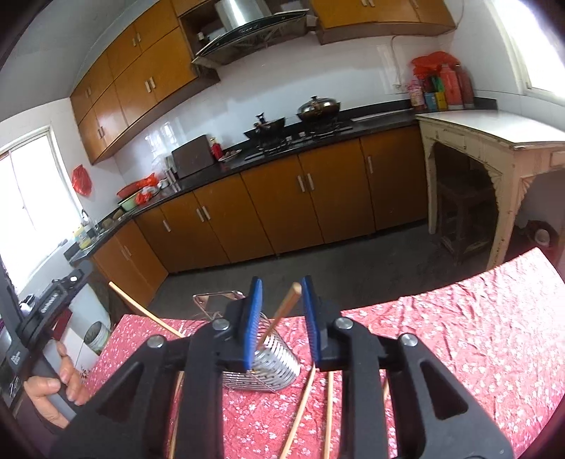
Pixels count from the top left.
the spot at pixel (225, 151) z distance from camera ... 5.7 feet
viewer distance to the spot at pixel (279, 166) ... 4.0 feet
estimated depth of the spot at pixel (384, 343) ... 0.2 feet
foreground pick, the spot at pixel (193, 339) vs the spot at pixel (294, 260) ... the spot at pixel (193, 339)
